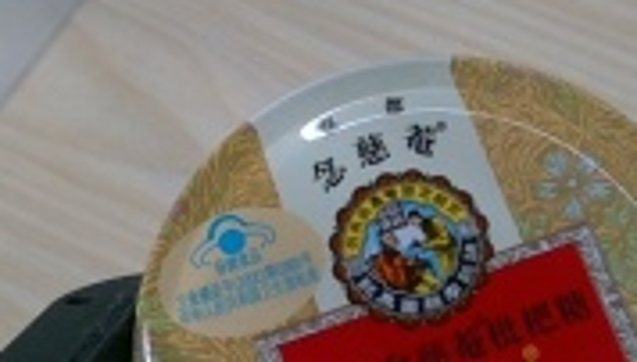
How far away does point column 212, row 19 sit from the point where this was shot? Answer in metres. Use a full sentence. The distance from the camera to point column 212, row 19 is 0.217 meters.
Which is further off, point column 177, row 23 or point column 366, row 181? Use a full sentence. Between point column 177, row 23 and point column 366, row 181, the greater distance from the camera belongs to point column 177, row 23.
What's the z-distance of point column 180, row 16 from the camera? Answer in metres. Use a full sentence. Point column 180, row 16 lies at roughly 0.218 meters from the camera.
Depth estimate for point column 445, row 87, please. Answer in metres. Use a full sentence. The distance between the lens and point column 445, row 87 is 0.090 meters.
